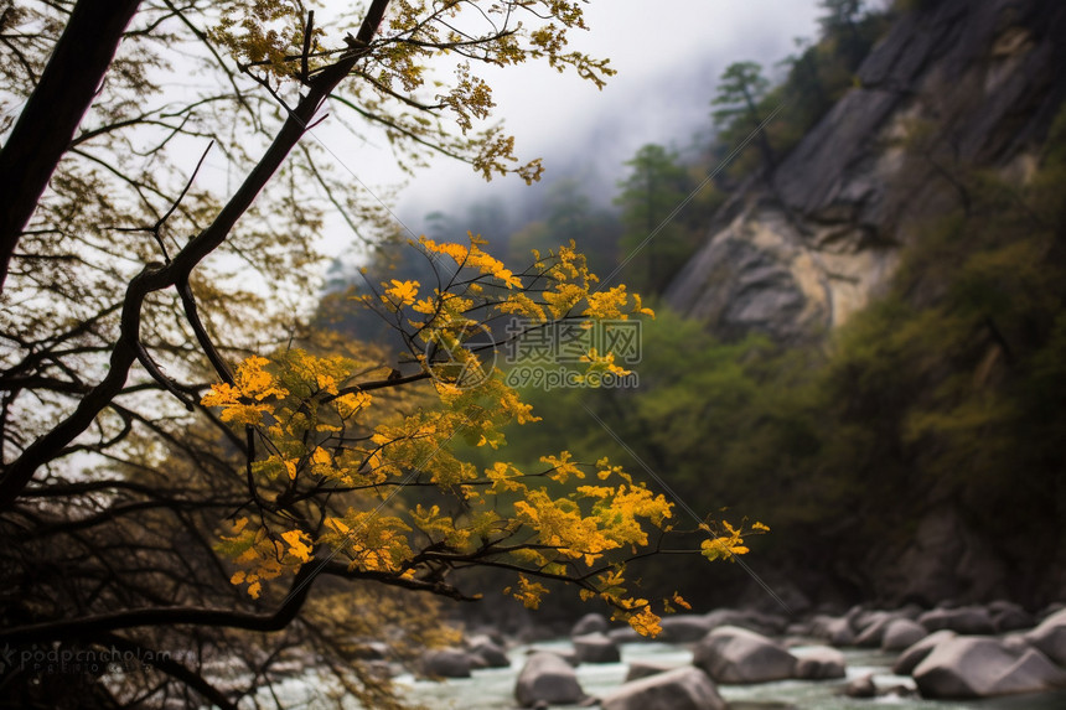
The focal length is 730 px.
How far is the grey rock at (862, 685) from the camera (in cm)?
850.0
